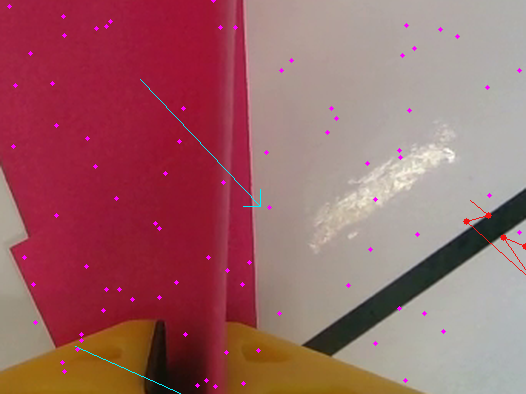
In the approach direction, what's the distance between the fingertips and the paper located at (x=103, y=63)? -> About 0.032 m, forward only.
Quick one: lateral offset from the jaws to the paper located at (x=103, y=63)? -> About 0.014 m to the left.
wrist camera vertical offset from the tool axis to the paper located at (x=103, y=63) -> Move 0.035 m up.
